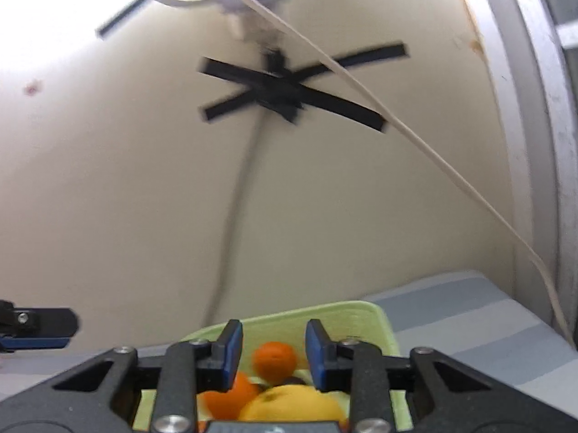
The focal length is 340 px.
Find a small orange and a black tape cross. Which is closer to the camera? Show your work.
Small orange: pixel (274, 357), depth ≈ 26.5 cm
Black tape cross: pixel (294, 90), depth ≈ 33.6 cm
Comparison: 26.5 < 33.6
Closer to the camera: small orange
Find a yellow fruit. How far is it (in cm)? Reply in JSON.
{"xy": [294, 404], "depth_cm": 16.5}
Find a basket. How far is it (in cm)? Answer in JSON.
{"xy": [353, 310], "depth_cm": 27.0}
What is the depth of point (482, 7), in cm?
25.6
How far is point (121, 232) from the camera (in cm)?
40.8
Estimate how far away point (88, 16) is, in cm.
32.3
